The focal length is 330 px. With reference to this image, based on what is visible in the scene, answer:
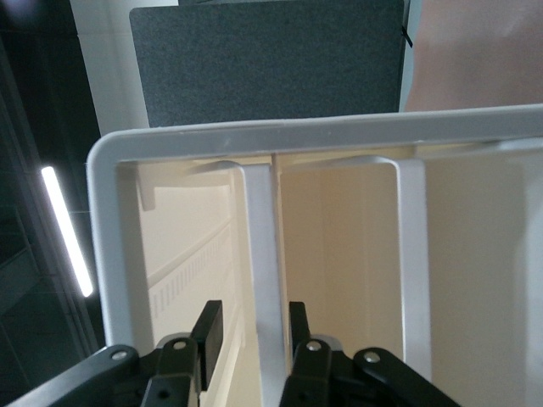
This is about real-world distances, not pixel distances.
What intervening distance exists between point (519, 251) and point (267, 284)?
0.137 meters

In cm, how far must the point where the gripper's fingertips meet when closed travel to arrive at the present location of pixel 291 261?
6.9

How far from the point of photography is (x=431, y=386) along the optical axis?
96mm

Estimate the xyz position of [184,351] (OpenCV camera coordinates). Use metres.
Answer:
(-0.031, 0.050, 0.114)

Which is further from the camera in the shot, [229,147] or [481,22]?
[481,22]

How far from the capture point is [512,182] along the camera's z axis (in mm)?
172

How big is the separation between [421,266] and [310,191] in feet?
0.290

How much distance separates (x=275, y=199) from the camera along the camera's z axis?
0.139m

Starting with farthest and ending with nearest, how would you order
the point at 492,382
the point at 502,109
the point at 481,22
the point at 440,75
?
the point at 440,75 > the point at 481,22 > the point at 492,382 > the point at 502,109

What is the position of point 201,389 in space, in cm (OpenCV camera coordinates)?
(-2.8, 7.0, 12.6)

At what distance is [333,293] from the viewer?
0.231 m

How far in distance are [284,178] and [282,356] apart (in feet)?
0.345

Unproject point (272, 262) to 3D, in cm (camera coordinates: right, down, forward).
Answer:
(-0.1, 2.3, 13.9)

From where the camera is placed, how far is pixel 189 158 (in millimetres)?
141

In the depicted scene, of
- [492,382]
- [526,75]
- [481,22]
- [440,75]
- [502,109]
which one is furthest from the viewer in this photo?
[440,75]

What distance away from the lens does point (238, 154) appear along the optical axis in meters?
0.137

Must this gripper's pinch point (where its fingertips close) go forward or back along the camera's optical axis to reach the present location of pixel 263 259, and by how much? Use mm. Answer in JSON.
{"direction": "back", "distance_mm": 25}

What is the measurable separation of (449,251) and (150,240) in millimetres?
179

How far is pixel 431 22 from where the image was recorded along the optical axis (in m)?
0.452

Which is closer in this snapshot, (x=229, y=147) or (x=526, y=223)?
(x=229, y=147)

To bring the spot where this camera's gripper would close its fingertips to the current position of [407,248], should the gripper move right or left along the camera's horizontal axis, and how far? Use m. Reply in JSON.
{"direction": "right", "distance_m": 0.070}

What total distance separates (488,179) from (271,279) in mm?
139

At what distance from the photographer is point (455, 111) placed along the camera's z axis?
0.440 feet

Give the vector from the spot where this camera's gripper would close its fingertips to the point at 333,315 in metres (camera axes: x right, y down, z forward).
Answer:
(0.052, 0.015, 0.068)

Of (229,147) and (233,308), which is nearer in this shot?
(229,147)

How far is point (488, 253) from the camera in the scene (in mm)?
198

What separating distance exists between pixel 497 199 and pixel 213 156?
0.162 metres
